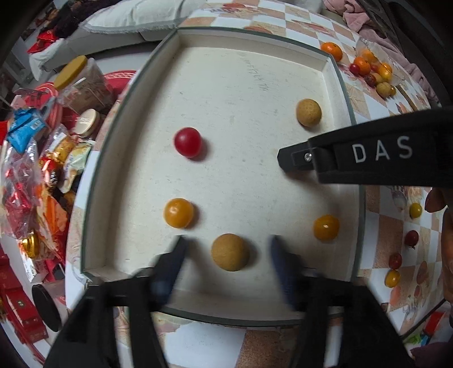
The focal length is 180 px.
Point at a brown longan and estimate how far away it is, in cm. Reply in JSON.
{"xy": [230, 251], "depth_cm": 10.7}
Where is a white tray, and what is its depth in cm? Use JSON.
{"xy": [113, 175], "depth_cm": 12.2}
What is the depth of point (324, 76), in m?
0.174
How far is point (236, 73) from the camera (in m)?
0.163
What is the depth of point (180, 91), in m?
0.155
